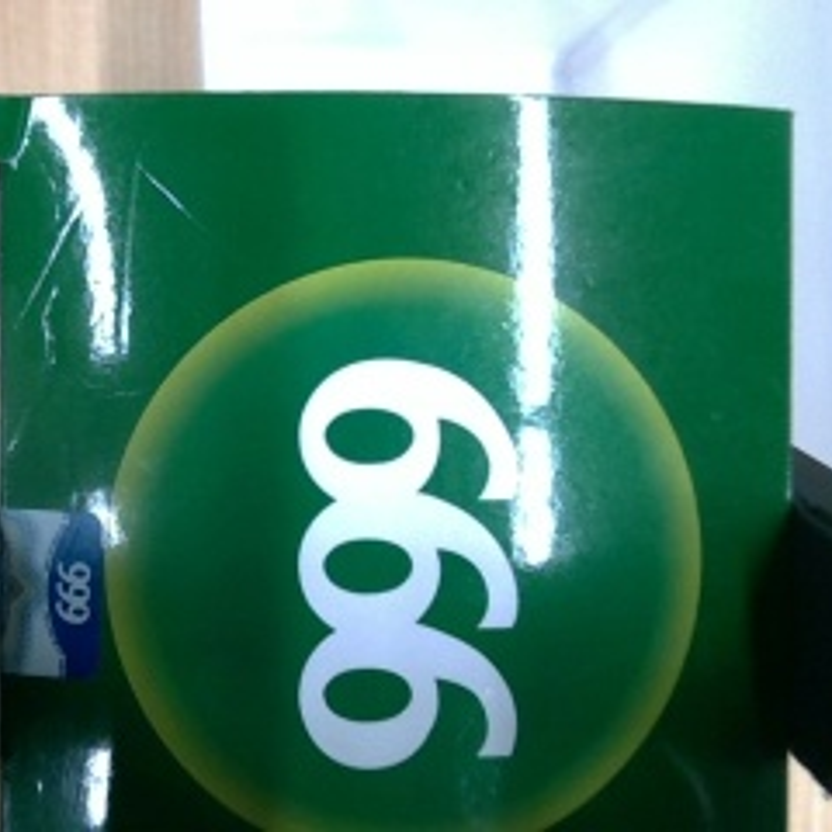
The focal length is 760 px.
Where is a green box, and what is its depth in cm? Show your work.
Pixel: (393, 320)
Endpoints: (1, 462), (785, 462)
Apparent size = 785 - 1 = 784 px
True size ≈ 7.8 cm
Distance from the camera = focal length × true size / apparent size = 760 × 7.8 / 784 = 7.6 cm
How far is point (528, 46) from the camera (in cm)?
32.0
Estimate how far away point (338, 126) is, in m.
0.071
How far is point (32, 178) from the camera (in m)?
0.072
